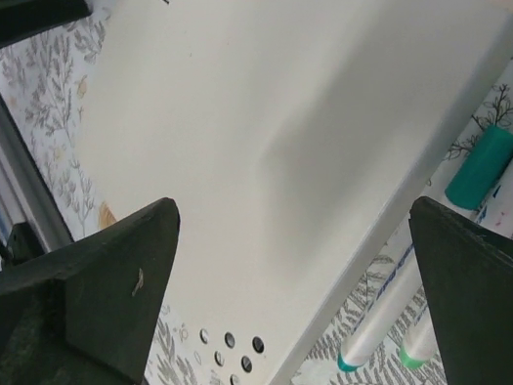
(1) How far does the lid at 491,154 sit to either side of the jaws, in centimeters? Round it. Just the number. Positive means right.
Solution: +7
